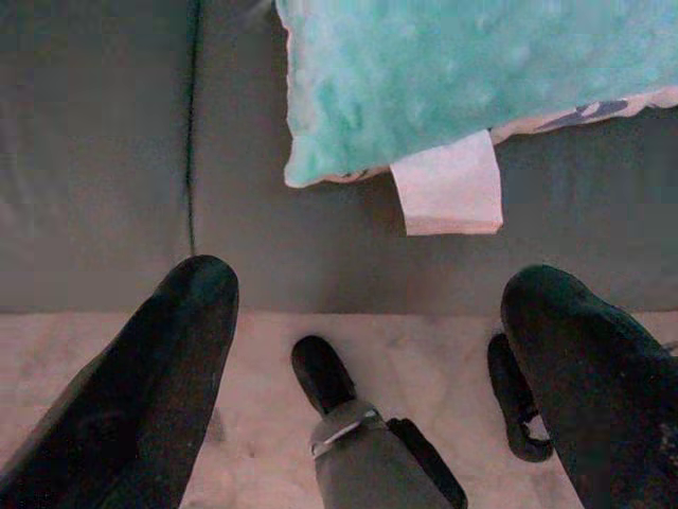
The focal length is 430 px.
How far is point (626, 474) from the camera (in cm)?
6.1
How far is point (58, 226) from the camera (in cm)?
20.5
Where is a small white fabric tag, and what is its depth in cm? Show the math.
Pixel: (448, 185)
Edges: (402, 203), (499, 179)
Size in the image = √((499 - 402)² + (203 - 179)²) = 100 px
Real size ≈ 4.2 cm
Distance = focal length · real size / size in the image = 430 · 4.2 / 100 = 18.1 cm
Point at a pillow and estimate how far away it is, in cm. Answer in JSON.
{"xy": [394, 100], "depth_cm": 17.3}
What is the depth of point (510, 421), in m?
0.661
